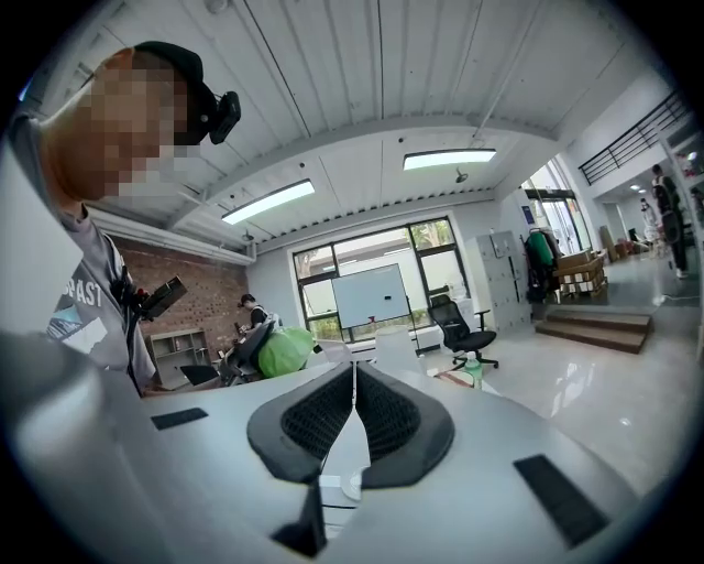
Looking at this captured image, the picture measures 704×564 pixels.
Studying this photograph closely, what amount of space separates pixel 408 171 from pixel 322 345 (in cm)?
257.3

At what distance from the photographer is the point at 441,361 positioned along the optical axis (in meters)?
2.271

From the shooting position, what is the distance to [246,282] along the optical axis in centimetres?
339.7

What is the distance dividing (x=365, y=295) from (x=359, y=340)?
110.2cm

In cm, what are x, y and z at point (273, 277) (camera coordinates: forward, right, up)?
(339.7, -170.2, 9.0)

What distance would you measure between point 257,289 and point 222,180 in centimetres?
247.0

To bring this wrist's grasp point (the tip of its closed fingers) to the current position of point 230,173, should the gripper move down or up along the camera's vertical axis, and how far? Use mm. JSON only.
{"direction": "up", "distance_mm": 1237}

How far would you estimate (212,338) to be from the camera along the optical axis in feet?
7.245

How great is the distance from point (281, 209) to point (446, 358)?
3.551 m

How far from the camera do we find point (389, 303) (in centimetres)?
271.0

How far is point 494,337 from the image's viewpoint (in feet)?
5.146

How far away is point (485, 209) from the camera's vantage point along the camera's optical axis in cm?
287.7

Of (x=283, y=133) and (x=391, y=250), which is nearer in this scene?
(x=283, y=133)

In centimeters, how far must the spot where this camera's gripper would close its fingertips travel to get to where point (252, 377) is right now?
24.5

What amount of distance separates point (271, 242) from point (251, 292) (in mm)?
1201

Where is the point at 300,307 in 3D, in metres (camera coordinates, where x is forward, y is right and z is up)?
(3.425, -1.090, -0.566)

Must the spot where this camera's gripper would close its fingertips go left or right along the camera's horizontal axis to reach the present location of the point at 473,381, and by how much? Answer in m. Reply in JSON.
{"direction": "right", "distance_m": 0.334}

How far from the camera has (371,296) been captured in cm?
275.9

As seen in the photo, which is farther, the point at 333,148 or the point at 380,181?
the point at 380,181

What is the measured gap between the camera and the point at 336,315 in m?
3.473

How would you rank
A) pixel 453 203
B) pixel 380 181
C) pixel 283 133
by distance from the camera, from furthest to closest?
1. pixel 453 203
2. pixel 380 181
3. pixel 283 133

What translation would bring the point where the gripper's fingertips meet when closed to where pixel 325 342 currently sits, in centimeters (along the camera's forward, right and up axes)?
(156.0, -27.6, -58.1)

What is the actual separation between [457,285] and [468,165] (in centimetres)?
196.3

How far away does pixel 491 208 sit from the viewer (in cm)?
285.3

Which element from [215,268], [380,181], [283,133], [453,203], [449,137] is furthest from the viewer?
[453,203]

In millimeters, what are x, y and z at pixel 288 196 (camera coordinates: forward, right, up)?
(1628, -687, 915)

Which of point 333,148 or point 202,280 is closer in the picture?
point 333,148
